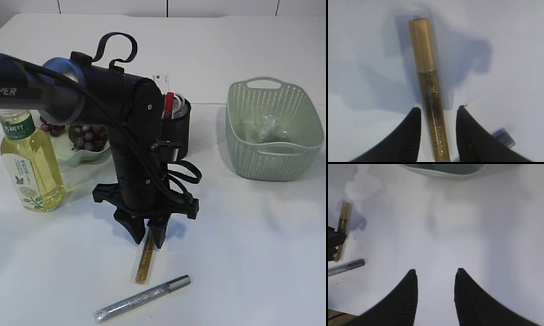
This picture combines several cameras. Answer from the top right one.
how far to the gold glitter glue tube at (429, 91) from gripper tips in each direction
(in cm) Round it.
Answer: 1 cm left, 2 cm up and 0 cm forward
